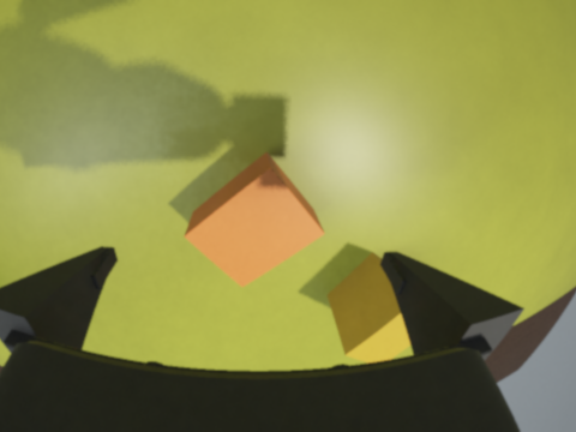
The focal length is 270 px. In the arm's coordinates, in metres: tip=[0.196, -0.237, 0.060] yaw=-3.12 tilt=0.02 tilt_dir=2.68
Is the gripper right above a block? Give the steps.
Block: at (253, 222)
Spot straight below the gripper: (248, 202)
Error right in the picture ≈ 0.003 m
Error up in the picture ≈ -0.012 m
Picture right, in the arm's axes = (cos(yaw), sin(yaw)) = (cos(-3.12), sin(-3.12)) = (-1.000, -0.022)
Picture up, in the arm's axes = (-sin(yaw), cos(yaw)) = (0.022, -1.000)
Move = error right × picture right + error up × picture up = 0.003 × (-1.000, -0.022) + (-0.012) × (0.022, -1.000) = (-0.003, 0.012) m
Target = tip + move = (0.196, -0.237) + (-0.003, 0.012) = (0.193, -0.225) m
Distance to move = √((-0.003)² + 0.012²) = 0.012 m
Lined up (within 0.02 m)? 0.012 < 0.02, so yes
